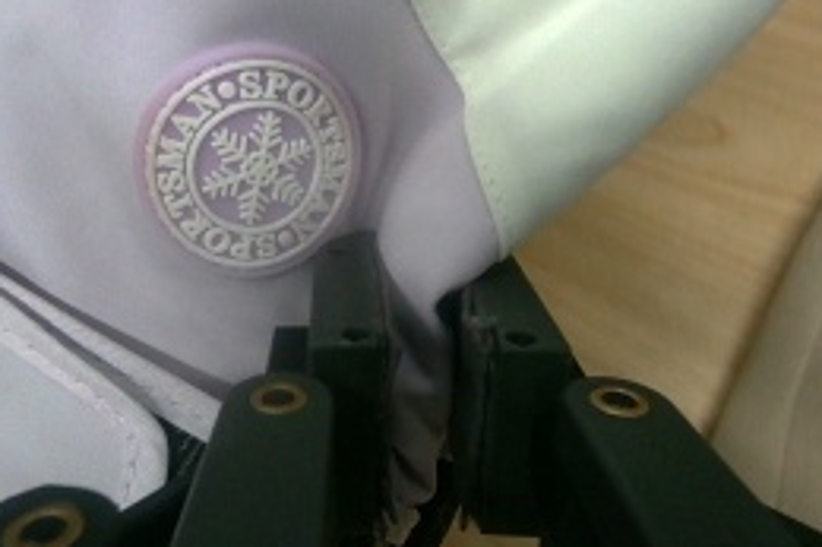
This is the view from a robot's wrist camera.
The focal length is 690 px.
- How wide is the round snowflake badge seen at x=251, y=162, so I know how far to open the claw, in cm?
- Roughly 3 centimetres
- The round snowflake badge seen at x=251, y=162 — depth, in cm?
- Roughly 9 centimetres
